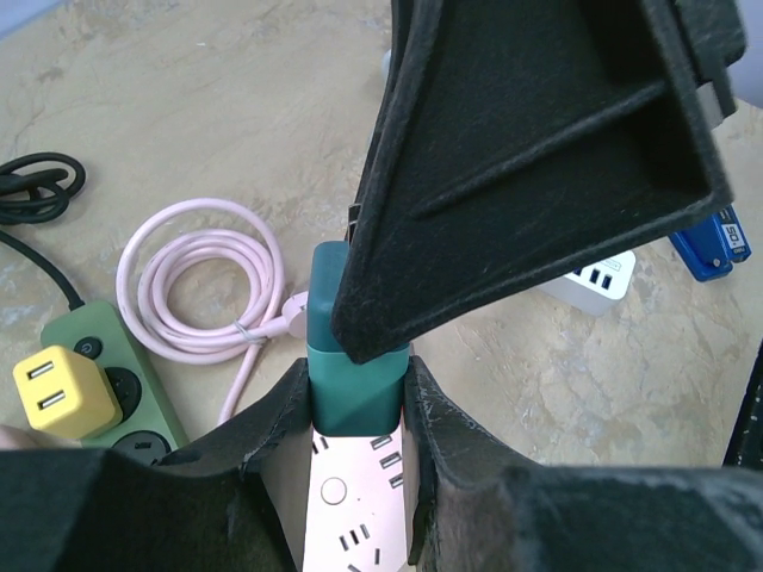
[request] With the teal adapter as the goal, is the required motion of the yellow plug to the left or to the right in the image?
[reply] right
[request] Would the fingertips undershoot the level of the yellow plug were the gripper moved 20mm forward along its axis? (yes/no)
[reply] Yes
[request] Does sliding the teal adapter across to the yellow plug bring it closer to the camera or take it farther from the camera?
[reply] farther
